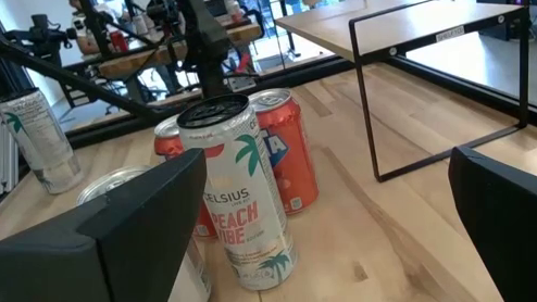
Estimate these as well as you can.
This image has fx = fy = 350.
What distance is the red can near column 276, row 108 from the camera at? 32.9 cm
How much length does the slim can near column 23, row 108 have? 16.5 cm
